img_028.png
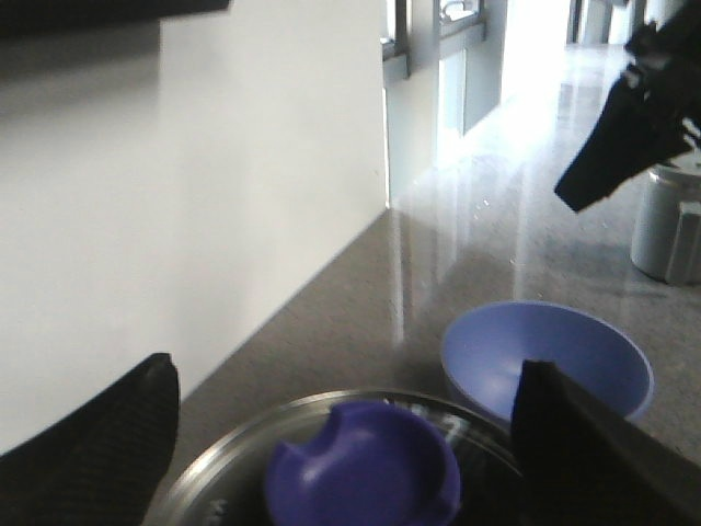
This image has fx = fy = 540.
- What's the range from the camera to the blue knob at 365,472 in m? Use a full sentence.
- The camera is separated from the blue knob at 365,472 by 0.177 m.
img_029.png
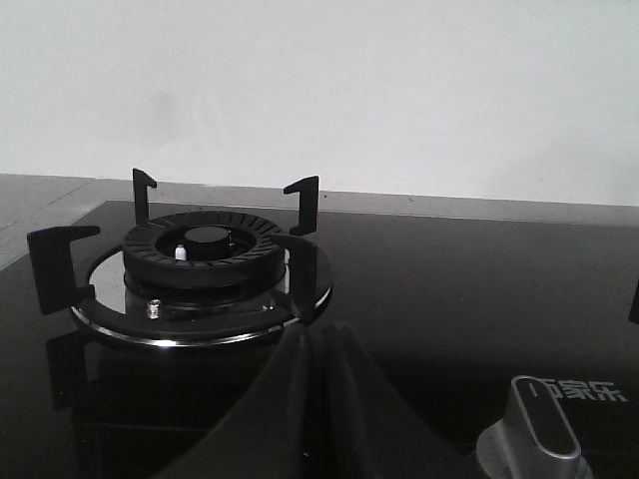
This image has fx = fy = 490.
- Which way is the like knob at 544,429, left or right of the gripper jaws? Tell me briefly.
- The like knob at 544,429 lies to the gripper's right.
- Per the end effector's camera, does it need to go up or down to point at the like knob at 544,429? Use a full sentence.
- For the jaws to point directly at the like knob at 544,429, the camera frame direction is down.
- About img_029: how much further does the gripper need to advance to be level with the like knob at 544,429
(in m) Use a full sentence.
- The like knob at 544,429 lies ahead of the gripper tips, along the gripper axis, by 0.037 m.
